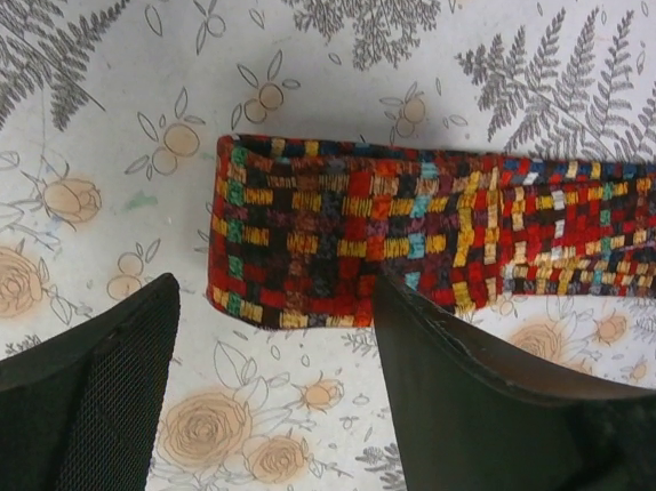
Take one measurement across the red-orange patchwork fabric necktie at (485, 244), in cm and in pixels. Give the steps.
Physical span ≈ 5.1 cm
Endpoints: (481, 307), (491, 154)
Span in pixels = √((491 - 481)² + (307 - 154)²) = 153 px
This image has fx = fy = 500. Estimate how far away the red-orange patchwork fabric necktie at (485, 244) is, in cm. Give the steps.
Distance from the camera = focal length · physical span / span in pixels = 500 · 5.1 / 153 = 16.7 cm
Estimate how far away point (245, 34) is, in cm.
17.5
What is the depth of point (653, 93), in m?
0.233
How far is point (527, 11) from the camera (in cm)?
20.3
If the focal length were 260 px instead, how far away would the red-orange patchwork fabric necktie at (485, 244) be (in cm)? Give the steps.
Distance from the camera = focal length · physical span / span in pixels = 260 · 5.1 / 153 = 8.7 cm
